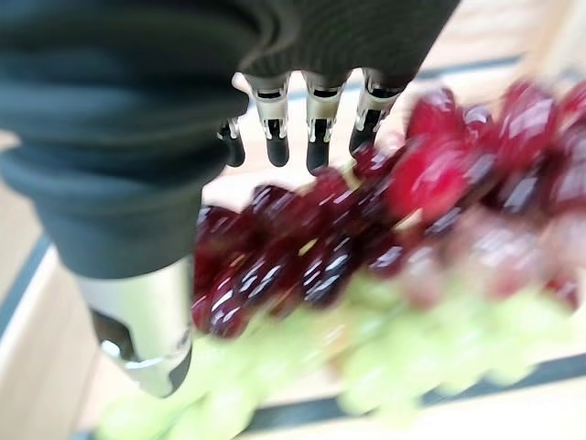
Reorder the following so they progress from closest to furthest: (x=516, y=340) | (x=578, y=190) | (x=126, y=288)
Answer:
(x=126, y=288) < (x=578, y=190) < (x=516, y=340)

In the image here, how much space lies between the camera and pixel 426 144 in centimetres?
10.5

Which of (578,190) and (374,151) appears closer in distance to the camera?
(578,190)

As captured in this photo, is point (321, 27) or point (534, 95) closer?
point (321, 27)

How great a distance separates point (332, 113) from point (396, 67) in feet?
0.168

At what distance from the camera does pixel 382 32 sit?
0.225 feet

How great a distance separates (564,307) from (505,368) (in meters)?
0.034

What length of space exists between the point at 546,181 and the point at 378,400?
4.03 inches

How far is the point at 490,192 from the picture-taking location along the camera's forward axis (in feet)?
0.339

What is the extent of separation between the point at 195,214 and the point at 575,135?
12.0cm

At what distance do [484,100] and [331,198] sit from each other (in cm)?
22.4

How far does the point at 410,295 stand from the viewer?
11.2cm

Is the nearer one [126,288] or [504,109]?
[126,288]

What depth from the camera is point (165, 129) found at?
0.047 meters

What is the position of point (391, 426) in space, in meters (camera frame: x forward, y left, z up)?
(0.137, -0.053, -0.091)

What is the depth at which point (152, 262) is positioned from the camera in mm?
61

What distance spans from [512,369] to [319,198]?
109 mm

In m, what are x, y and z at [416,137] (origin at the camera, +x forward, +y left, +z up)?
(0.112, -0.053, 0.038)

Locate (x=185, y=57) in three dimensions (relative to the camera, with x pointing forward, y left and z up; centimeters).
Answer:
(4.4, 1.4, 2.7)

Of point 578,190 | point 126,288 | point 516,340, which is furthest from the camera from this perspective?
point 516,340

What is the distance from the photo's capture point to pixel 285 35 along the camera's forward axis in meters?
0.061

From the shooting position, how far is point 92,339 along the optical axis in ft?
0.712

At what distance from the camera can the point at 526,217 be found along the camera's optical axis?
0.096m
